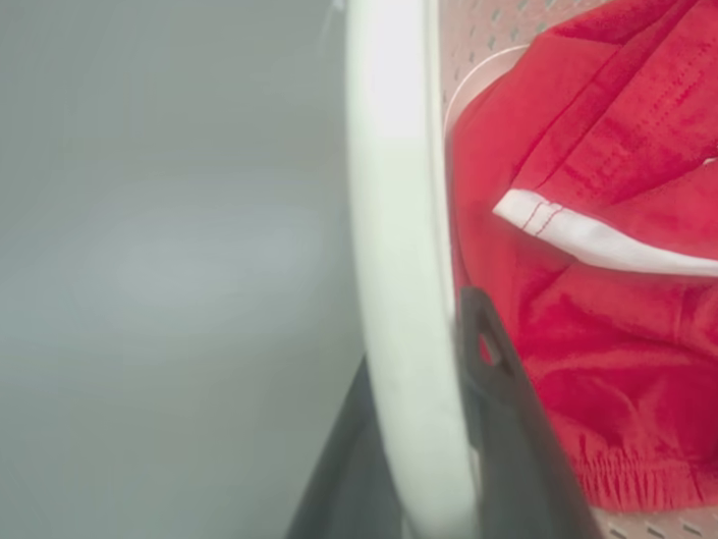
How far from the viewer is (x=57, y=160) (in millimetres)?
314

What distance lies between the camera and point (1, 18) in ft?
1.031

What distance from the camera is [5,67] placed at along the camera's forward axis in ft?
1.034

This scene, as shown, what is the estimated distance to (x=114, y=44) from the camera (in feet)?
1.012

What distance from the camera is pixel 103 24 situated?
0.309 m

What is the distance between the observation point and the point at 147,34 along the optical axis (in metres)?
0.307

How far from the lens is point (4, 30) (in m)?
0.314

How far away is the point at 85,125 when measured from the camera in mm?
313

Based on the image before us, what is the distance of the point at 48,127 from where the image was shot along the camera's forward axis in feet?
1.031
